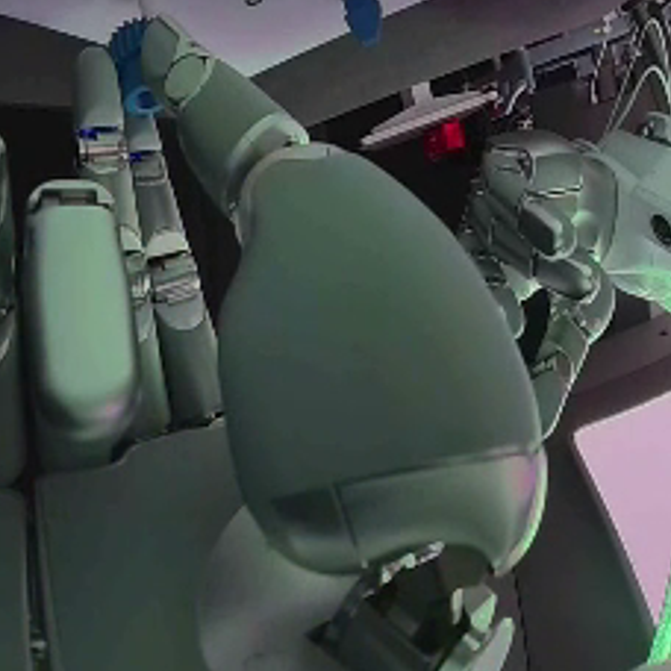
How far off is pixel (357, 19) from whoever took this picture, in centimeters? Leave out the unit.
17.8
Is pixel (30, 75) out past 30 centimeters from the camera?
no
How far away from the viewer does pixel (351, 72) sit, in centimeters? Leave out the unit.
36.9
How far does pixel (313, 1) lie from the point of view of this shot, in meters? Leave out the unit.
0.174
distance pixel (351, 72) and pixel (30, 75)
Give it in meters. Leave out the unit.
0.314
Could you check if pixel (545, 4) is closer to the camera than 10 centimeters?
no
